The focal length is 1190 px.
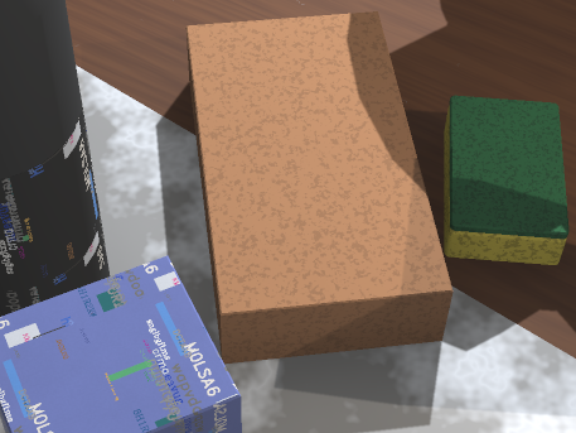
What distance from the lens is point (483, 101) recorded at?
0.731 meters

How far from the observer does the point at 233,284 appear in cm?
62.1

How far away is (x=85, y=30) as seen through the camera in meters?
0.808

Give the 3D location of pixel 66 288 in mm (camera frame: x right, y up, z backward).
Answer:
(-112, -36, -605)

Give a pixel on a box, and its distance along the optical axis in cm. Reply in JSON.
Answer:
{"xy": [311, 189], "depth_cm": 66.2}

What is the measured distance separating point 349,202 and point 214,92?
113 mm

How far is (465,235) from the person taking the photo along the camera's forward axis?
677mm

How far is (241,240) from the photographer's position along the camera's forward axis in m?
0.639

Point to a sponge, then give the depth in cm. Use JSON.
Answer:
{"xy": [504, 181], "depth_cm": 69.2}

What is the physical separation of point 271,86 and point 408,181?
0.106 metres

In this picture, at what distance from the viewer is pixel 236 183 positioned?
66.4 cm

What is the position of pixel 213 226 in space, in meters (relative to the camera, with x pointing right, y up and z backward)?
(-0.040, -0.005, -0.645)

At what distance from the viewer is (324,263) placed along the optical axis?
0.631 m

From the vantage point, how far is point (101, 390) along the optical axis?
0.413 meters
